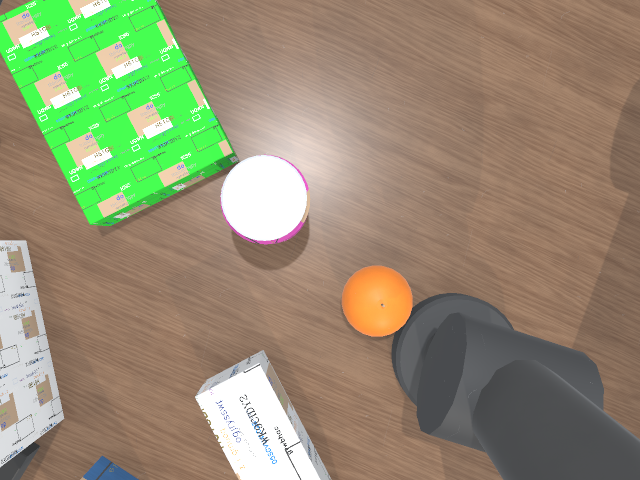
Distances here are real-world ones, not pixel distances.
What's the as-the-crow-flies distance from the point at (429, 335) to the point at (459, 114)? Round it. Tell me briefly.
=> Looks like 25 centimeters.
what depth is the jar at (265, 199) at
Round it. Answer in a sentence.
=> It's about 45 centimeters away.
Camera distance of the point at (243, 163)? Round it. Tell me briefly.
=> Somewhere near 45 centimeters.
Now find how far the point at (74, 173) is from the jar at (265, 199). Round it. Tell me briefly.
=> approx 21 centimeters
Compute the depth of the point at (74, 173) in camera coordinates. Round it. Tell me briefly.
=> Looks like 53 centimeters.
What's the distance to the point at (459, 114) from the camera position? Round it. Tell me briefly.
=> Looks like 60 centimeters.
What's the camera's distance to the point at (34, 453)? Round it. Tell me briefly.
=> Depth: 58 centimeters.
